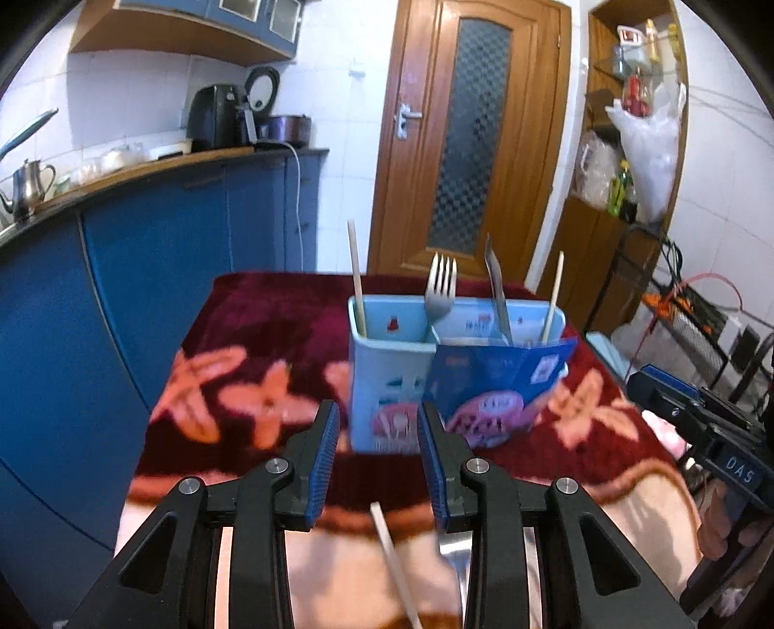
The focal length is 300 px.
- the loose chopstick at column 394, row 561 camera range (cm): 15.6
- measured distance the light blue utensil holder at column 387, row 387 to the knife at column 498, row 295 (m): 0.117
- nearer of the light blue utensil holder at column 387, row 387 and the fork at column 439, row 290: light blue utensil holder
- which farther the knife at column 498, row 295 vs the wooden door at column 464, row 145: wooden door
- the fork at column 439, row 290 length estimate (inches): 2.3
